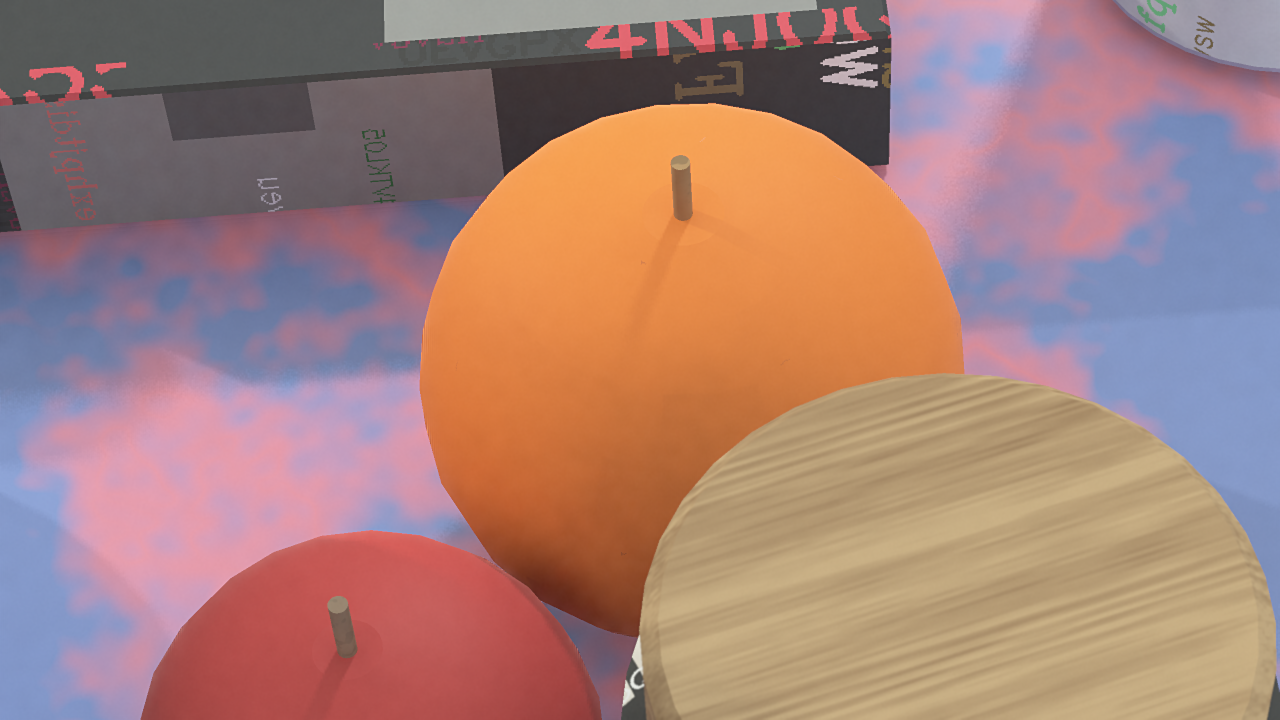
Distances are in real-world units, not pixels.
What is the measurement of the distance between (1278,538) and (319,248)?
0.154 metres

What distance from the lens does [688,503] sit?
1.152ft

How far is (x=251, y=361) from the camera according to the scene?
0.511 metres

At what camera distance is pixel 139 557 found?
1.608 feet

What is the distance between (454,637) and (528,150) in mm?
125

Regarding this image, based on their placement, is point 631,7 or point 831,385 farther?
point 631,7

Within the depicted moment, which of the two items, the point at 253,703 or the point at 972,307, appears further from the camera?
the point at 972,307

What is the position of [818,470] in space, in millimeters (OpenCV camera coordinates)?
(19, 12, 352)

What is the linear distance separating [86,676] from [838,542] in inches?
6.59

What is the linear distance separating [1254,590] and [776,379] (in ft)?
0.328

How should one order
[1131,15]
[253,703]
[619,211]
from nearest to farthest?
[253,703] → [619,211] → [1131,15]

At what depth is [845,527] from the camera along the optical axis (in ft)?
1.139

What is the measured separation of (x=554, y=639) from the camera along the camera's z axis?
1.401 feet

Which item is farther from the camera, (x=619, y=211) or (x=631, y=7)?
(x=631, y=7)

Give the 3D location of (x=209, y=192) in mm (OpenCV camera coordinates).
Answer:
(-67, -26, 523)

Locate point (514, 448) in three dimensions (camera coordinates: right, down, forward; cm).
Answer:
(-1.6, 1.2, 43.6)

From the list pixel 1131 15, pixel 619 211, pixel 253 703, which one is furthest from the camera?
pixel 1131 15

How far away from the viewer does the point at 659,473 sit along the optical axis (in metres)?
0.428

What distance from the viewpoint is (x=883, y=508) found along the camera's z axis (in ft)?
1.143

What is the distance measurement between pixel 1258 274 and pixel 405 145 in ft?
0.435

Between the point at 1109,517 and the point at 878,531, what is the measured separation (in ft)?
0.079

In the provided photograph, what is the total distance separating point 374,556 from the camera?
1.393ft

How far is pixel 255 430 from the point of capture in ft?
1.651
